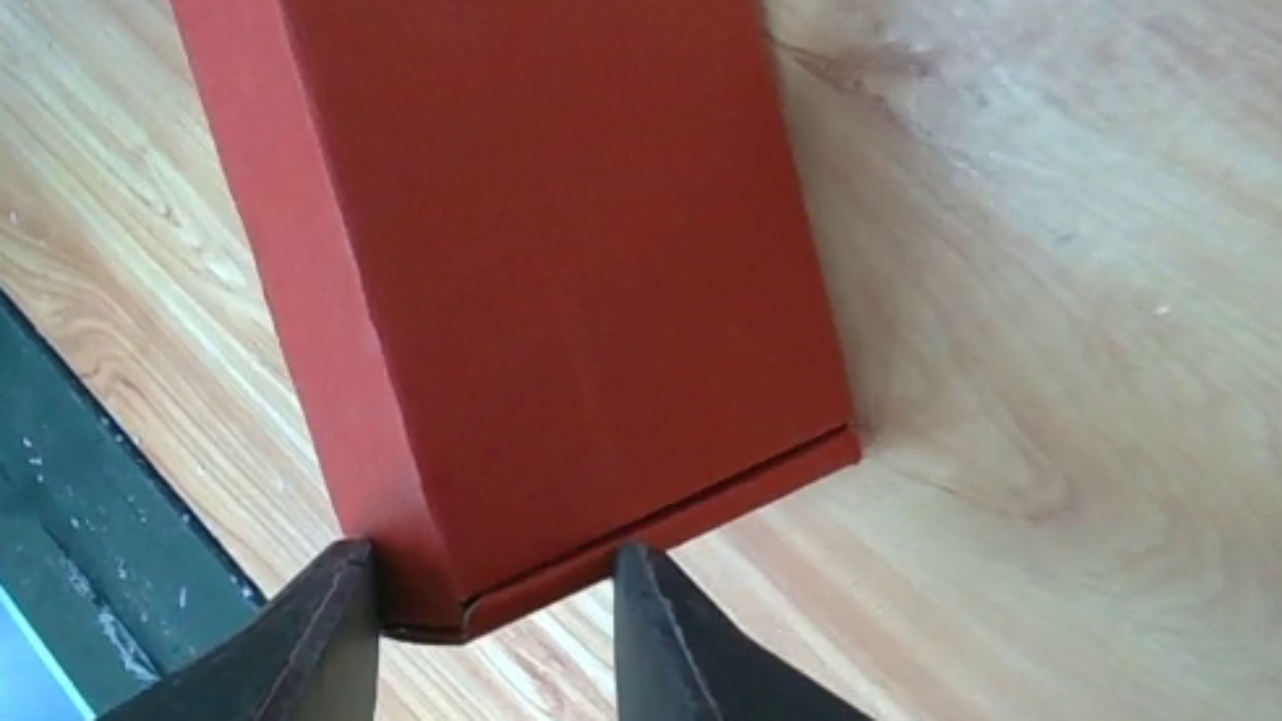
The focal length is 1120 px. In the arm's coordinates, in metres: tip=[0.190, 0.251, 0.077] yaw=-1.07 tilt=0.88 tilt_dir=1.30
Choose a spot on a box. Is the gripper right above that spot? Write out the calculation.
Box: pixel (466, 9)
Where the gripper would land: (453, 570)
Gap right in the image ~ -0.010 m
Gap up in the image ~ 0.072 m
Image right, in the arm's axes = (cos(yaw), sin(yaw)) = (cos(-1.07), sin(-1.07)) = (0.480, -0.877)
Image up, in the arm's axes = (-sin(yaw), cos(yaw)) = (0.877, 0.480)
Move = gap right * image right + gap up * image up = -0.010 * (0.480, -0.877) + 0.072 * (0.877, 0.480) = (0.058, 0.043) m
Target = tip + move = (0.190, 0.251) + (0.058, 0.043) = (0.248, 0.294) m
Distance to move = sqrt(0.058**2 + 0.043**2) = 0.072 m
Lined up (within 0.02 m)? 0.072 >= 0.02, so no
